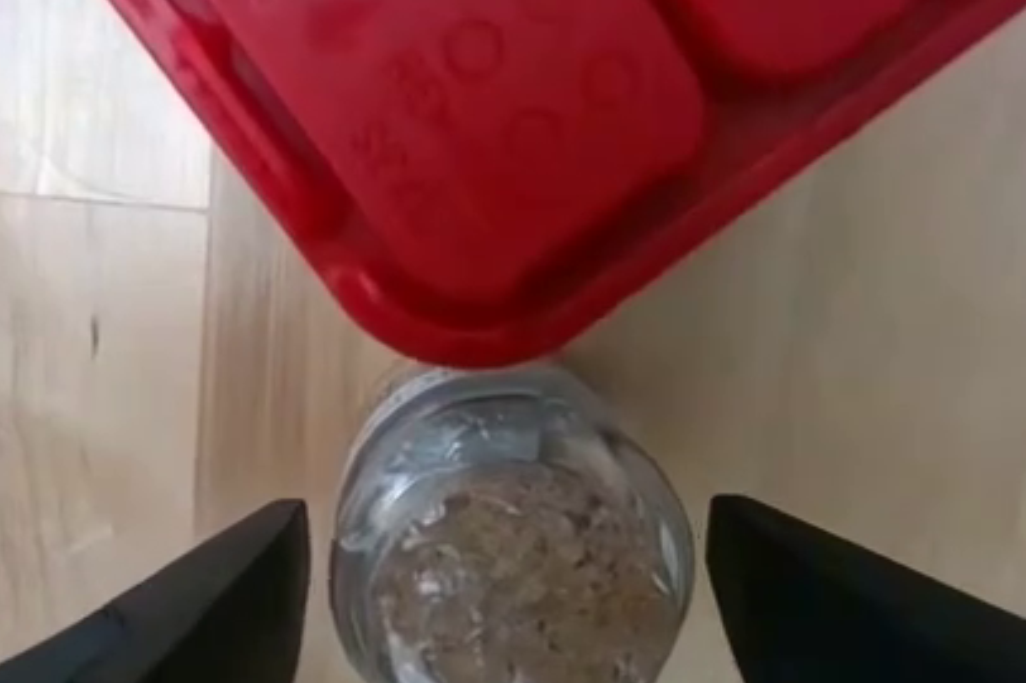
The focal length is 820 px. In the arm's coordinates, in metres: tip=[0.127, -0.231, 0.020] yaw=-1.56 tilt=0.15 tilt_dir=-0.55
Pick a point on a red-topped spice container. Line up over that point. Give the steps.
Red-topped spice container: pixel (466, 84)
Spot straight below the gripper: (496, 538)
Offset right in the picture: about -0.011 m
Offset up in the picture: about 0.049 m
Picture right, in the arm's axes = (cos(yaw), sin(yaw)) = (cos(-1.56), sin(-1.56)) = (0.011, -1.000)
Picture up, in the arm's axes = (-sin(yaw), cos(yaw)) = (1.000, 0.011)
Move = offset right * picture right + offset up * picture up = -0.011 * (0.011, -1.000) + 0.049 * (1.000, 0.011) = (0.049, 0.012) m
New position = tip + move = (0.127, -0.231) + (0.049, 0.012) = (0.176, -0.219) m
Length of the move = sqrt(0.049^2 + 0.012^2) = 0.050 m
Already lined up (within 0.02 m)? 0.050 >= 0.02, so no
